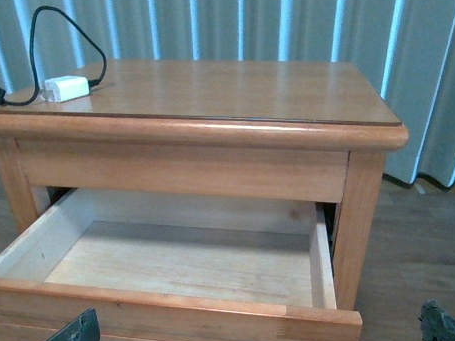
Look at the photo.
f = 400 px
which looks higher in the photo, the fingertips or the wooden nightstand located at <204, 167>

The wooden nightstand located at <204, 167>.

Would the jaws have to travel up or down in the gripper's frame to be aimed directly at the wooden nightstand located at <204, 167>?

Down.

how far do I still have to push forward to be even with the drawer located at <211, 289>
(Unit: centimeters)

About 30.8 cm.

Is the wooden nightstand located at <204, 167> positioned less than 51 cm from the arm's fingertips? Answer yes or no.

Yes.

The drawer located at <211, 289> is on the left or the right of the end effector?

Left.

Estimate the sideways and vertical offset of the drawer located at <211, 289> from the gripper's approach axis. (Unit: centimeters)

Left: 2.2 cm, down: 23.6 cm.

